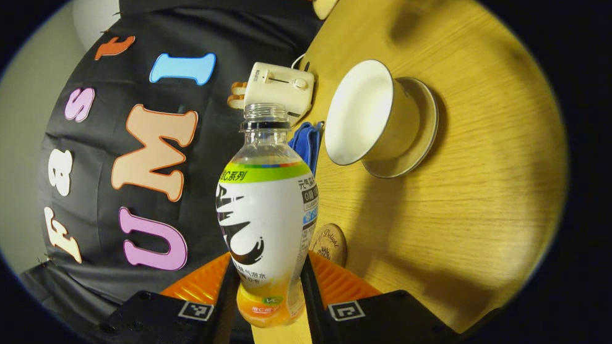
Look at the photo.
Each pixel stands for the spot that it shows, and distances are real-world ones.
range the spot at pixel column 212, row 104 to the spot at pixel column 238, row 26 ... 40.9 centimetres
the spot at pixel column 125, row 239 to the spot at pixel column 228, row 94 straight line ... 77.6 centimetres
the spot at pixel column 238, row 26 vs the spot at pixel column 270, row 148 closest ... the spot at pixel column 270, row 148
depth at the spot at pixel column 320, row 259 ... 12.0 centimetres
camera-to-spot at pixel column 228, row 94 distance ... 64.3 centimetres
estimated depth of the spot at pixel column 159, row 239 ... 55.2 centimetres
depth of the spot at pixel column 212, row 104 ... 62.8 centimetres
